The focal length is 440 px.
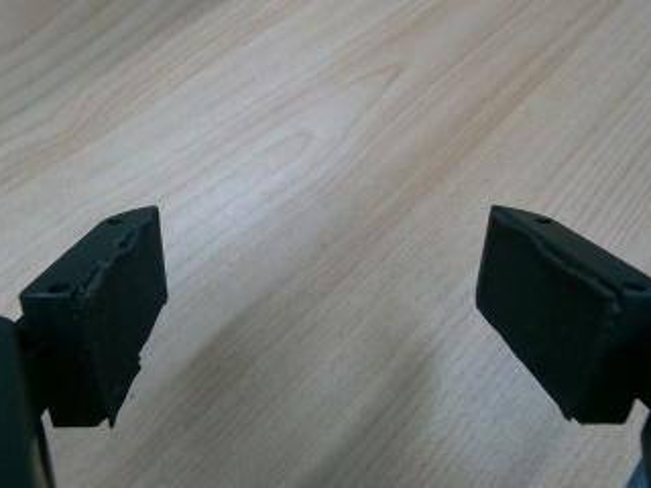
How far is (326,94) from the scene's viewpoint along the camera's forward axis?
0.167m

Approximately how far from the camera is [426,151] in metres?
0.160

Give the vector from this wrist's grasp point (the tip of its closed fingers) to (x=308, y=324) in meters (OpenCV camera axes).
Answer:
(-0.002, 0.028, 0.021)

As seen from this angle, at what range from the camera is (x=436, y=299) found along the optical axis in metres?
0.136

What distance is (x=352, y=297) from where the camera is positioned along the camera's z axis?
134mm

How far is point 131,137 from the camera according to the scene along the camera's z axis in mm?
151

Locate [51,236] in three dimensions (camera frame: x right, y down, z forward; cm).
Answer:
(-8.6, -0.2, 13.2)

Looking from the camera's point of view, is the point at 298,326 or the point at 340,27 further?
the point at 340,27

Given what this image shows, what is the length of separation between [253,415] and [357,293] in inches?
1.80

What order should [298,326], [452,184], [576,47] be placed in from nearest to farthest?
[298,326] < [452,184] < [576,47]

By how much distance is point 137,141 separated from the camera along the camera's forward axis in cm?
15.0

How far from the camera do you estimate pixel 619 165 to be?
164 mm

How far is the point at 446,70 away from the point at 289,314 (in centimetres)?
11.6

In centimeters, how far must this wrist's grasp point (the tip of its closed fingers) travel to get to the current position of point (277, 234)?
3.5

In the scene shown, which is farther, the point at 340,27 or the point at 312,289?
the point at 340,27

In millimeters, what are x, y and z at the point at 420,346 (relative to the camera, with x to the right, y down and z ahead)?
(27, 30, 130)

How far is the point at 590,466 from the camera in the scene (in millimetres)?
121

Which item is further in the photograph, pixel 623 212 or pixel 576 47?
pixel 576 47

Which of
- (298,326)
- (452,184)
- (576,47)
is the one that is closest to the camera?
(298,326)

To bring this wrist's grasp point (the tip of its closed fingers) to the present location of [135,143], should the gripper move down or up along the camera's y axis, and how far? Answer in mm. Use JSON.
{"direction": "up", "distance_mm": 31}

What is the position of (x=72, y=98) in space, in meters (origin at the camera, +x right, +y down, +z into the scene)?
(-0.093, -0.054, 0.155)

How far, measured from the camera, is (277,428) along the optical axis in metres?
0.117

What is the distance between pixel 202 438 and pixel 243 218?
2.59 inches

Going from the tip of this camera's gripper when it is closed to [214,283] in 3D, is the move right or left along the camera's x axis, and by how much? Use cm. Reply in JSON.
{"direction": "left", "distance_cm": 3.0}

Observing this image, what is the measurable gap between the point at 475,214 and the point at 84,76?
5.93 inches

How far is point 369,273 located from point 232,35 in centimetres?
11.2
